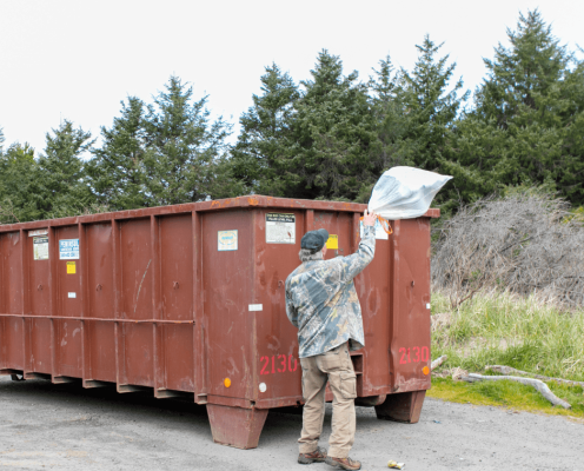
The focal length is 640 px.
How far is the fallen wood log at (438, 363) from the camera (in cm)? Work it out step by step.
Endpoints: (430, 367), (447, 356)
Real span ≈ 30.9 cm
Apparent span = √((447 − 430)² + (367 − 356)²) = 20 px
Distance = focal length × real span ÷ apparent span = 640 × 30.9 ÷ 20 = 988.8 cm
